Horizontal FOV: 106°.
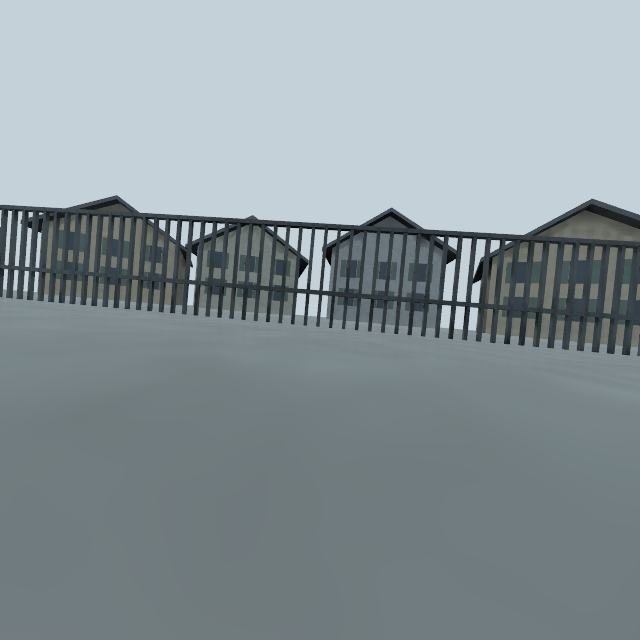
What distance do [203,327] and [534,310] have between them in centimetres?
343.1

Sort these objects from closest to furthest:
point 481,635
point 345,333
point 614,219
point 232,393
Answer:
point 481,635 → point 232,393 → point 345,333 → point 614,219

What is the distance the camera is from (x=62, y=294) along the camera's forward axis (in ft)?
10.616

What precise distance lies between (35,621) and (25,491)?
102 millimetres

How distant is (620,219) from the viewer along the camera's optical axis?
36.678 ft

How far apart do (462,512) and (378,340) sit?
60.16 inches

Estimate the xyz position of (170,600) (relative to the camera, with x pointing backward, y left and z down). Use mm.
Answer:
(-107, 67, 126)

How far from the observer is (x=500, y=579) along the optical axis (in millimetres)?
129

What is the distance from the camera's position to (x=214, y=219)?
3031 mm

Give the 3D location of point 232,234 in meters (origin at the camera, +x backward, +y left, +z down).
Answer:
(-17.086, 6.267, -6.124)

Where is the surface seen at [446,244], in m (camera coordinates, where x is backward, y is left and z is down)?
(-2.830, -1.501, -0.896)

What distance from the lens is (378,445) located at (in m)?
0.257

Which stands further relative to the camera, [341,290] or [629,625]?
[341,290]

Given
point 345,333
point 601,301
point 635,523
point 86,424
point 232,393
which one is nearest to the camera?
point 635,523

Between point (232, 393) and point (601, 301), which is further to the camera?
point (601, 301)

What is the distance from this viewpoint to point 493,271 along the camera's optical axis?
1366.2 centimetres

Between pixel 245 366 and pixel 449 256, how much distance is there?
17.330 meters

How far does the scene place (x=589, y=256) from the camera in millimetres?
2714

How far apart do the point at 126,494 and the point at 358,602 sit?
0.159m

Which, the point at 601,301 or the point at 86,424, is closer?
the point at 86,424

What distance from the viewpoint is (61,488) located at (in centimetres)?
16.3

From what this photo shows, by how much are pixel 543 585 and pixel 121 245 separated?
13.958 ft

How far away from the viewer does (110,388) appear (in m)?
0.351
